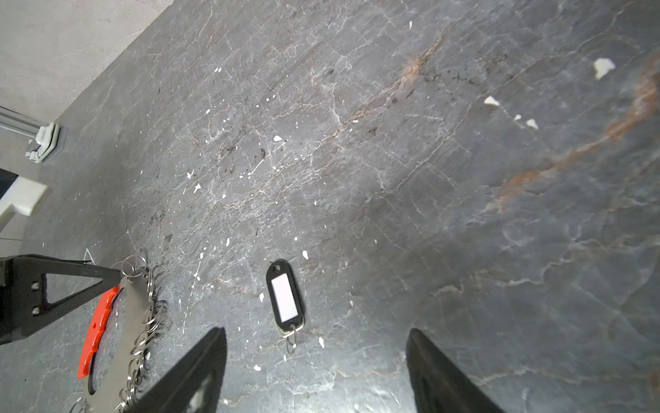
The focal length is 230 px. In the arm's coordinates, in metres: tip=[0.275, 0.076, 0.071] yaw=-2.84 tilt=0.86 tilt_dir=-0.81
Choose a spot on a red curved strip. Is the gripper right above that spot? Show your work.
Red curved strip: pixel (97, 322)
Going straight down, the gripper lands at: (363, 318)
Offset right in the picture ≈ -0.338 m
Offset up in the picture ≈ -0.027 m
Picture right, in the arm's axes = (cos(yaw), sin(yaw)) = (cos(-2.84), sin(-2.84)) = (-0.955, -0.297)
Picture up, in the arm's axes = (-sin(yaw), cos(yaw)) = (0.297, -0.955)
Move = offset right × picture right + offset up × picture up = -0.338 × (-0.955, -0.297) + (-0.027) × (0.297, -0.955) = (0.315, 0.126) m
New position = tip + move = (0.275, 0.076) + (0.315, 0.126) = (0.590, 0.202) m
Distance to move = √(0.315² + 0.126²) = 0.339 m
Lined up (within 0.02 m)? 0.339 ≥ 0.02, so no
